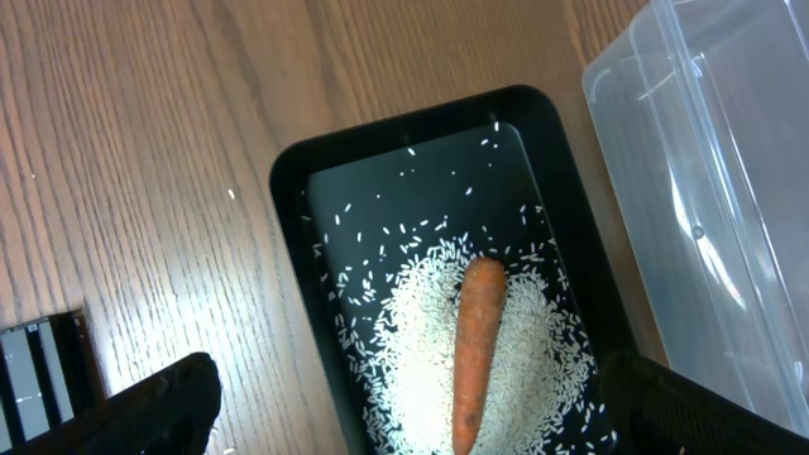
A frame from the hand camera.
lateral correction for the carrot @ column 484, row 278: right
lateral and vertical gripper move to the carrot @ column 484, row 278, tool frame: 0.049 meters right, 0.070 meters down
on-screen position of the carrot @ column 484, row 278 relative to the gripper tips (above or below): above
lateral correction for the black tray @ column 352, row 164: left
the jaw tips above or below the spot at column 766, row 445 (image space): above
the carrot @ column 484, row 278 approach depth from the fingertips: 0.148 meters
